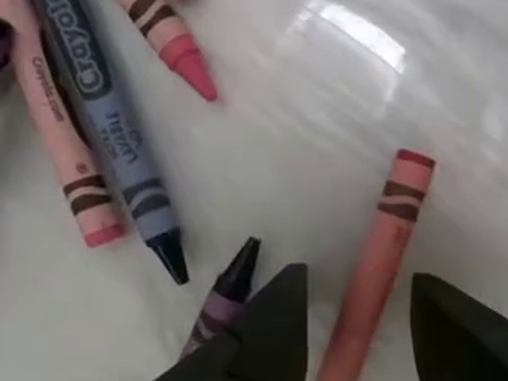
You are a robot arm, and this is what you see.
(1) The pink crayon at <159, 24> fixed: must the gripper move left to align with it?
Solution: Yes
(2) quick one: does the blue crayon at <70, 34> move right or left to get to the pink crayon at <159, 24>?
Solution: Right
